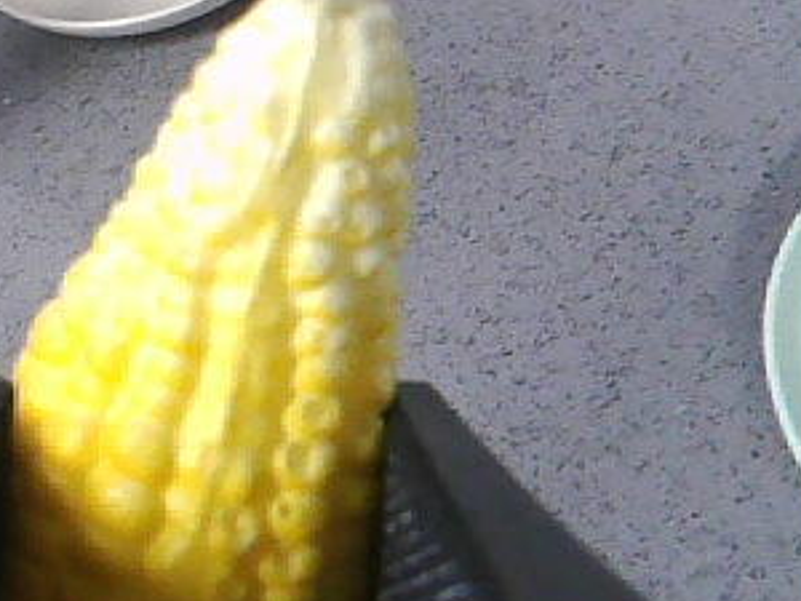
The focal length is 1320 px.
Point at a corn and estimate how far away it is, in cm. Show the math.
Pixel: (209, 361)
Edges: (18, 394), (380, 416)
Size in the image = sqrt((380 - 18)^2 + (416 - 394)^2) = 363 px
Physical size ≈ 3.0 cm
Distance = focal length * physical size / size in the image = 1320 * 3.0 / 363 = 10.9 cm
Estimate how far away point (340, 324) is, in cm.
10.6
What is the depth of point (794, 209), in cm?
46.4
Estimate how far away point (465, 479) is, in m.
0.10
